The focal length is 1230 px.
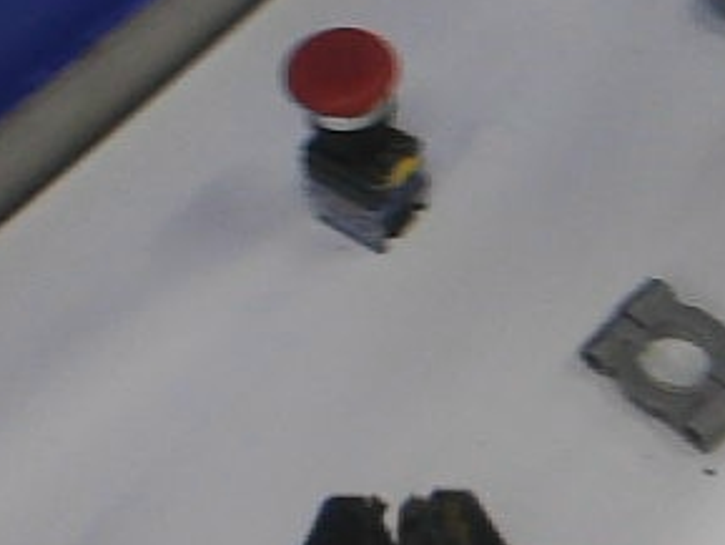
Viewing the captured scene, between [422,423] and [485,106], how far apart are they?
147 millimetres

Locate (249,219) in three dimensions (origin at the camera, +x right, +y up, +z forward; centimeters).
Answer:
(-4.3, 2.0, 47.2)

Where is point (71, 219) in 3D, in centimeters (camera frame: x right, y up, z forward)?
(-11.3, 2.0, 48.4)

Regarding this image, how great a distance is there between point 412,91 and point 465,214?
0.070 m

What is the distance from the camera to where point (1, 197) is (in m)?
0.486

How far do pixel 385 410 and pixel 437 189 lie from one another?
9.9cm

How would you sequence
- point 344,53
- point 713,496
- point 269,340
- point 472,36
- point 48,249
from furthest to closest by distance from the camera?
1. point 472,36
2. point 48,249
3. point 269,340
4. point 344,53
5. point 713,496

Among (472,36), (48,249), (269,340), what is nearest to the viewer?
(269,340)

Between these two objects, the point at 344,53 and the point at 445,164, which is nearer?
the point at 344,53

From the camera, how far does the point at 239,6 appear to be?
1.781 ft

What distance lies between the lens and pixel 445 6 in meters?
0.533

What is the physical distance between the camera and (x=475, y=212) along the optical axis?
0.461 m

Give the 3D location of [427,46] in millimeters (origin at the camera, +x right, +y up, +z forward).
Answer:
(28, 95, 519)

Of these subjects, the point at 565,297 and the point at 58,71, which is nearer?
the point at 565,297

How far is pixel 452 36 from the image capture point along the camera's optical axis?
1.711 feet

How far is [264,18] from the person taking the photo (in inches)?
21.34

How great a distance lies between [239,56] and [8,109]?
0.328 ft

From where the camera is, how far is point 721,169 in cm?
45.8

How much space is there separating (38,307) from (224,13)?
0.523ft

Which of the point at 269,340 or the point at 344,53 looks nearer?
the point at 344,53

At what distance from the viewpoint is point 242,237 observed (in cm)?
46.7

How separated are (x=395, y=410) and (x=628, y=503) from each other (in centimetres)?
8.3

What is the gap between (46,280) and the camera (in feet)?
1.533
